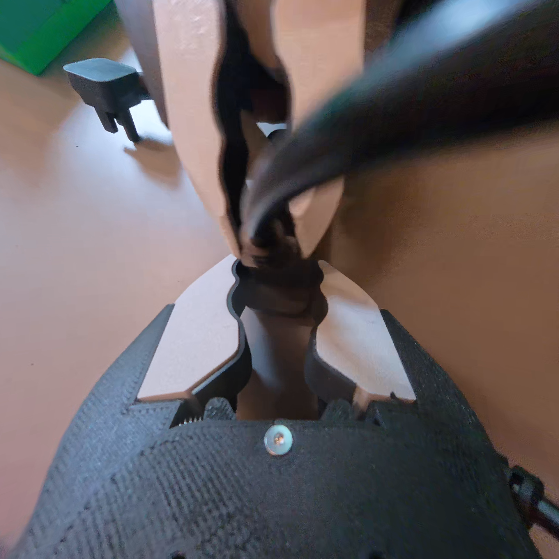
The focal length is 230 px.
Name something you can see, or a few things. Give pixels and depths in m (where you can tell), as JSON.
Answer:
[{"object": "black power cord", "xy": [423, 90]}, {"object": "green bin", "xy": [36, 30], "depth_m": 0.184}, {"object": "black connector", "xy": [281, 290], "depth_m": 0.125}, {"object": "loose black plug", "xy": [102, 87], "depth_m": 0.144}]

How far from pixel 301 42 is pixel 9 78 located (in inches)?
11.85

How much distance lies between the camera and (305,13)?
69 millimetres

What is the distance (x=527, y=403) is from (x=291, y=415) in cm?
13.2

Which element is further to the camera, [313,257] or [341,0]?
[313,257]

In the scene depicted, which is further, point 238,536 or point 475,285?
point 475,285

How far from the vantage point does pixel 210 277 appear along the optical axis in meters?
0.11

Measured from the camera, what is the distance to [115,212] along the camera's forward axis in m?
0.17

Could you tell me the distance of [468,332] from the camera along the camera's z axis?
0.14 metres

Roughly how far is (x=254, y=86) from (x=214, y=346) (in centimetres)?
11.8

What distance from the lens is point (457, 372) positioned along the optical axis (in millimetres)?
137

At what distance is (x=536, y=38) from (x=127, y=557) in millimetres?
83

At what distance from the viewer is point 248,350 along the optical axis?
3.40 inches

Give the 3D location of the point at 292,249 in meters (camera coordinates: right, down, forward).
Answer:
(0.005, -0.012, 0.096)

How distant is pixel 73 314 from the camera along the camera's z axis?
157mm

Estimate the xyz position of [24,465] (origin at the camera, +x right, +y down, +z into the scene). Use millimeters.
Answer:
(-149, 109, 137)

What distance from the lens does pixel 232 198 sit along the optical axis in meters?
0.09

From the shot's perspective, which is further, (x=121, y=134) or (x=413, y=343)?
(x=121, y=134)
